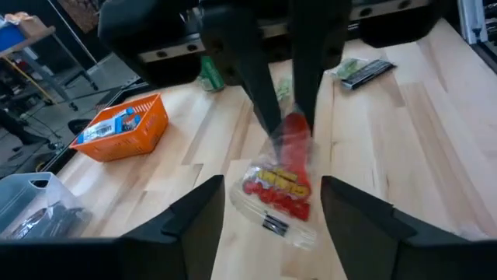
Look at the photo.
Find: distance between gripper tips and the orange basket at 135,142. 0.365 metres
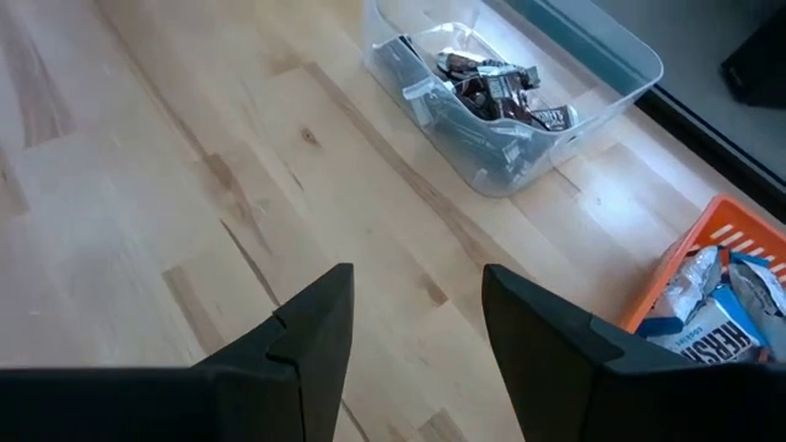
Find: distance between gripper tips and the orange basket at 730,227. 0.249 metres
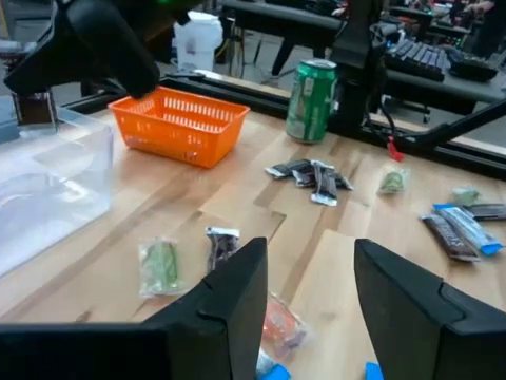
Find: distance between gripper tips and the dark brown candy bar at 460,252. 0.302 metres
